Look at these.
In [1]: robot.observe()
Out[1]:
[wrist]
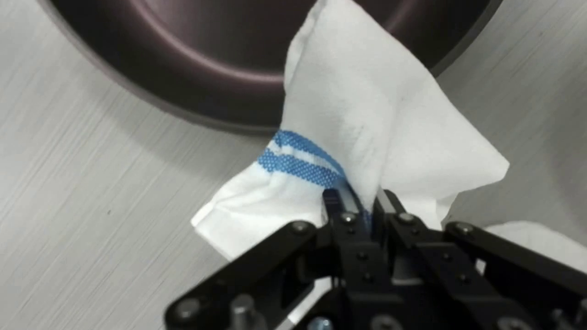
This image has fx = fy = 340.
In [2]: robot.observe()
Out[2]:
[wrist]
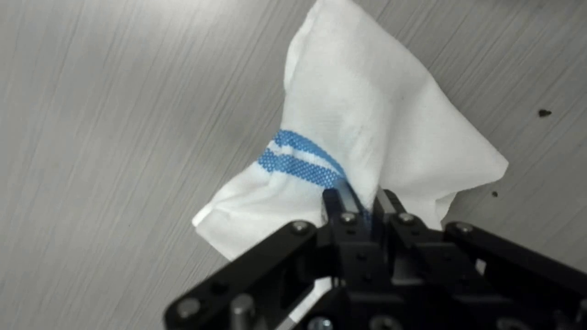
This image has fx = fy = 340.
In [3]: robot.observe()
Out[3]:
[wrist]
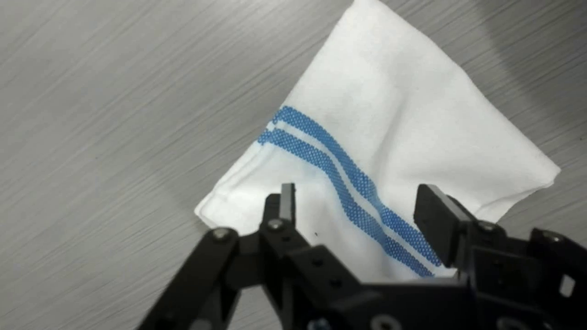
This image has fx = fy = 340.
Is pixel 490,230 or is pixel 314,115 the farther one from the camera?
Pixel 314,115, I'd say.
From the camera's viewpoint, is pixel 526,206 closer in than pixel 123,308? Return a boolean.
true
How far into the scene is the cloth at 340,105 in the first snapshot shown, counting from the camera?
The cloth at 340,105 in the first snapshot shown sits about 154 mm away.
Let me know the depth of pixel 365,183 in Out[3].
Approximately 194 mm.
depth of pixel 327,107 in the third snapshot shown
Depth: 187 mm.
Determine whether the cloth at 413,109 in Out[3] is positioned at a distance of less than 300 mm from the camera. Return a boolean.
true
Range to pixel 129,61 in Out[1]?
I'd say 216 mm.
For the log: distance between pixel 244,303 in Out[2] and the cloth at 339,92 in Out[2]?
That's roughly 97 mm.
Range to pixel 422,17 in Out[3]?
Around 187 mm.
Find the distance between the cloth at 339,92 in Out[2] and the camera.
Approximately 147 mm.
